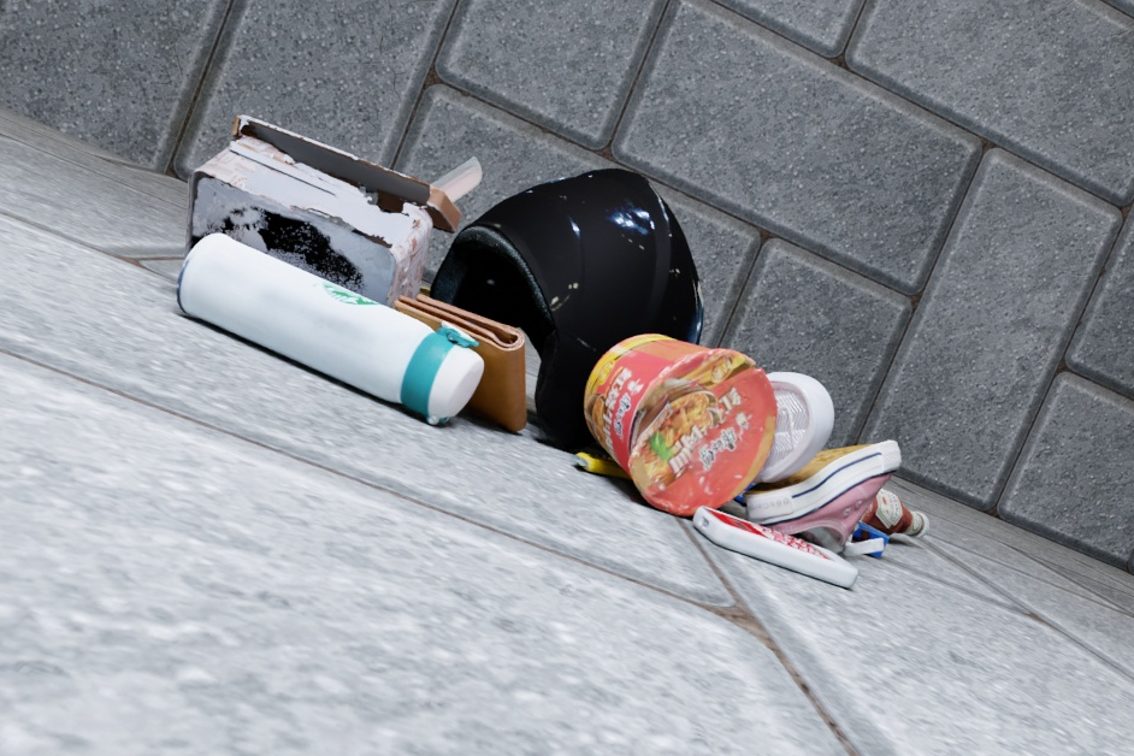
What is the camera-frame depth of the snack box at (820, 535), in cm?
113.8
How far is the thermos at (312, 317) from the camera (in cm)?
82.6
